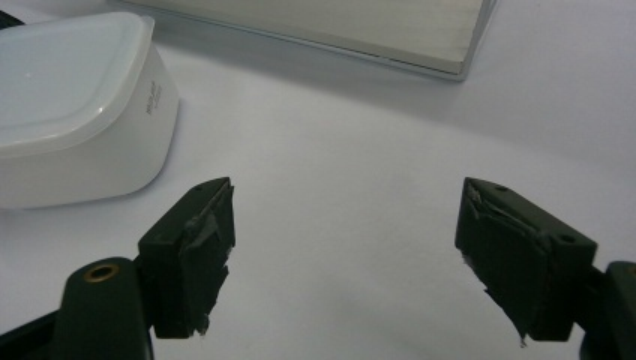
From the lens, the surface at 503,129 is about 8.1 inches away.
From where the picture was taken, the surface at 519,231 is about 2.8 inches away.
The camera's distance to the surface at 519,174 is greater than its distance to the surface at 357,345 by 1.5 inches.
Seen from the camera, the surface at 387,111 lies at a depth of 8.8 inches.
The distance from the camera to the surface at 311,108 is 9.3 inches.
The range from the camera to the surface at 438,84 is 9.2 inches.
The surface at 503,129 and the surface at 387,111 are 2.9 inches apart.
